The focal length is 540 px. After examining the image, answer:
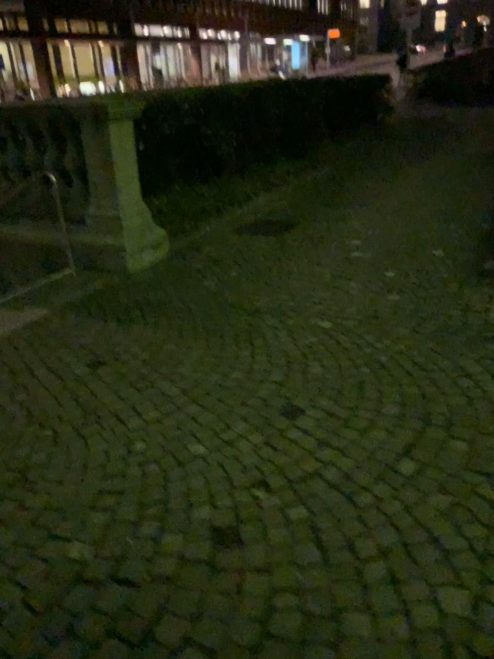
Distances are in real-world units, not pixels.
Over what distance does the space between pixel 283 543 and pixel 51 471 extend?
110cm

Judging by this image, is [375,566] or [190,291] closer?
[375,566]

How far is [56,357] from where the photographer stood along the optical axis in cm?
351

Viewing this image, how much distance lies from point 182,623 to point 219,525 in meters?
0.39

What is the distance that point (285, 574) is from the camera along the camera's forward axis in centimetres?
184

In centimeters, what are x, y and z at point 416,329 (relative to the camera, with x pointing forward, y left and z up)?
(361, -113, -5)

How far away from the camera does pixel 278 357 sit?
10.9 feet

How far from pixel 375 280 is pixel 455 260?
837 millimetres

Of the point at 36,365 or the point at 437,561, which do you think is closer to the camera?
the point at 437,561

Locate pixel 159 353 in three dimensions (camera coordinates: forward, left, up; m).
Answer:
(3.50, 0.56, -0.20)

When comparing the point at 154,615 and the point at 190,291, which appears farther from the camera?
the point at 190,291

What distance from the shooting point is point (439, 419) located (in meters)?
2.65

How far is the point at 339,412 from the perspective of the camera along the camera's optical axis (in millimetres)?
2742

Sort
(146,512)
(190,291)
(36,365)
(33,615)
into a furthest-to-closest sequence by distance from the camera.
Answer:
(190,291) > (36,365) > (146,512) > (33,615)

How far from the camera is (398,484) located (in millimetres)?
2225

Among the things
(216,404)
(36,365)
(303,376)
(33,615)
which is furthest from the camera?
(36,365)

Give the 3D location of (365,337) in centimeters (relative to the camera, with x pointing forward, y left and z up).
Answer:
(353, -78, -10)

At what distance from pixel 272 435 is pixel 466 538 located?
3.10ft

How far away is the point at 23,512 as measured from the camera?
2193 mm

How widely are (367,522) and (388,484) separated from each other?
0.24 m

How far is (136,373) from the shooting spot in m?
3.26

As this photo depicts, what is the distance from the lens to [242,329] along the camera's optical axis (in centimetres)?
374

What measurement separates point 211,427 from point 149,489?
1.55ft
